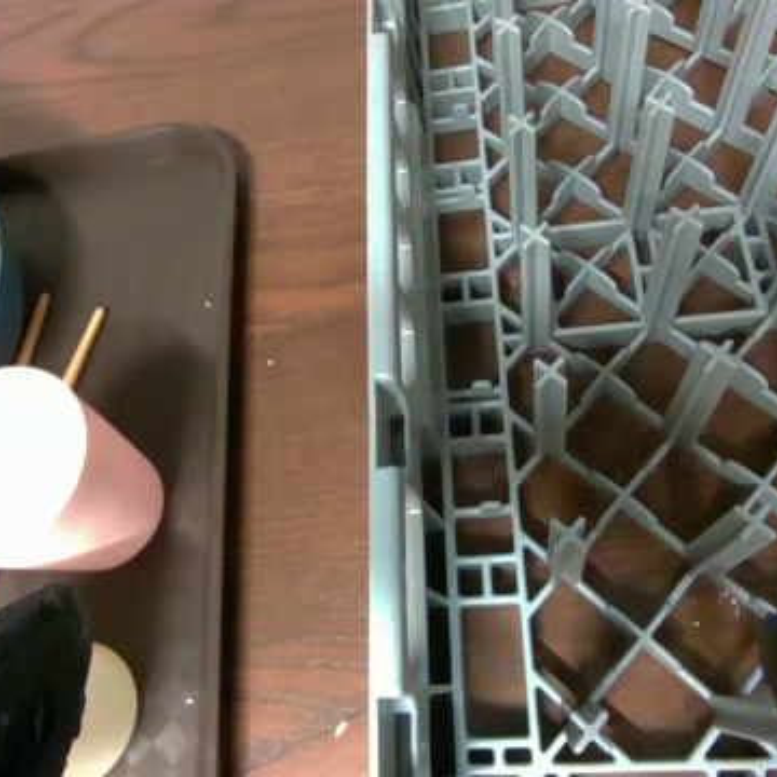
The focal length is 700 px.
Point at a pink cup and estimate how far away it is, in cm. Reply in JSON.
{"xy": [26, 486], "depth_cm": 25.1}
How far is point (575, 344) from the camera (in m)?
0.32
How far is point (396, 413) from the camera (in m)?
0.23
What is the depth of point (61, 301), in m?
0.39
